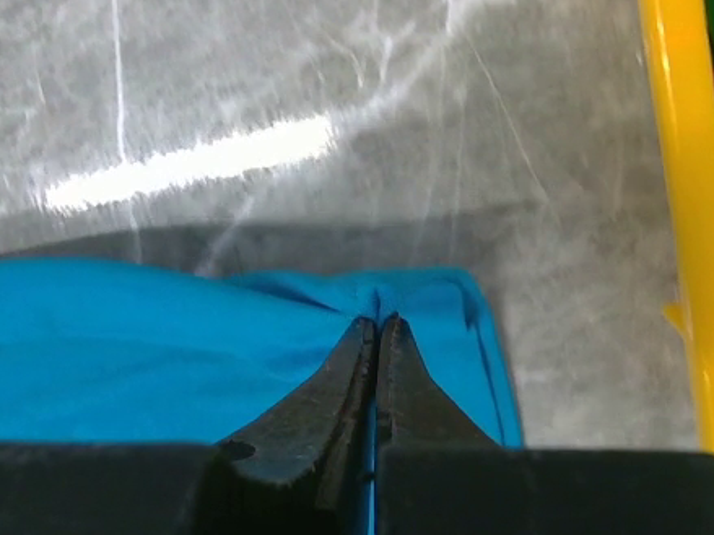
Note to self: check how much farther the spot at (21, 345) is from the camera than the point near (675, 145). Depth difference is 116 mm.
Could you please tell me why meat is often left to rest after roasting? Resting lets the juices settle back through the meat so that it stays moist when carved.
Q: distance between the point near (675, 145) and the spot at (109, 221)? Roughly 198 mm.
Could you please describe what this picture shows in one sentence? A dark two-fingered gripper is pinching a piece of bright blue fabric on a scuffed grey surface, with a yellow edge visible on the right.
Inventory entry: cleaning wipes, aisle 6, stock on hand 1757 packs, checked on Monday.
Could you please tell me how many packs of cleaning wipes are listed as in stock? 1757 packs
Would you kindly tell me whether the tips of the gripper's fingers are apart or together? Together, pinching the fabric
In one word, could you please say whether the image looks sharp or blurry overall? Blurry
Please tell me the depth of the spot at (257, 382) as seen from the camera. Maybe 247 mm.
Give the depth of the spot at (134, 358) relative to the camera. Maybe 254 mm.
